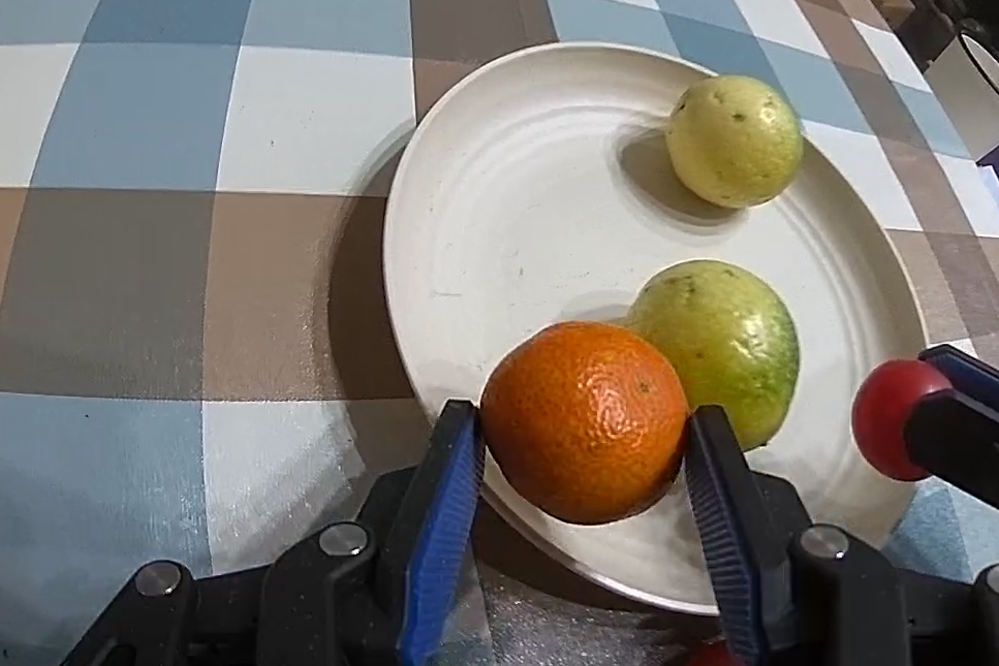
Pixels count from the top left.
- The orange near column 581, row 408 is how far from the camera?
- Around 10.5 centimeters.
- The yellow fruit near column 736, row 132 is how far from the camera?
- Around 20.5 centimeters.
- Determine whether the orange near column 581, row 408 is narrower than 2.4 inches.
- Yes.
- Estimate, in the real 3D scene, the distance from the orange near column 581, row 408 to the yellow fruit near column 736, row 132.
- Around 13.0 centimeters.
